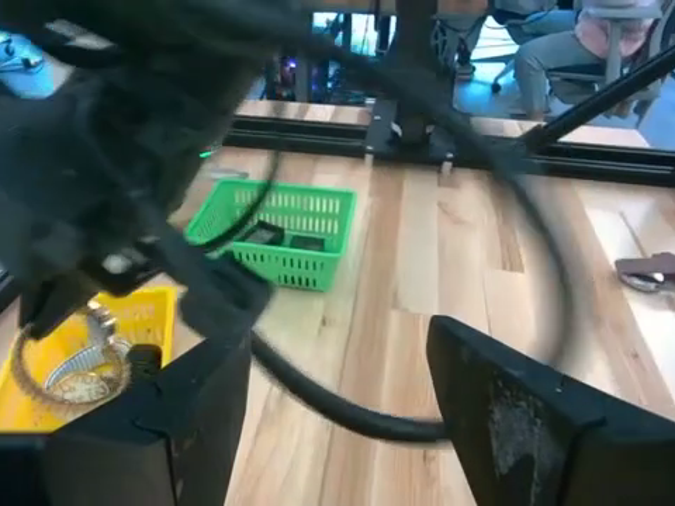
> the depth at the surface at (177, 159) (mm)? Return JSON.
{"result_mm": 184}
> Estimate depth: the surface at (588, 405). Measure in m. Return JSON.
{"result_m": 0.067}
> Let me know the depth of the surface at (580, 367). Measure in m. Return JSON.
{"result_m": 0.390}
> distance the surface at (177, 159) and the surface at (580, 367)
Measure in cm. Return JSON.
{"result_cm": 36.3}
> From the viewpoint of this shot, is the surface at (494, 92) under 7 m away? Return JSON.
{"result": true}
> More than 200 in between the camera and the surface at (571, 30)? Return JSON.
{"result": false}
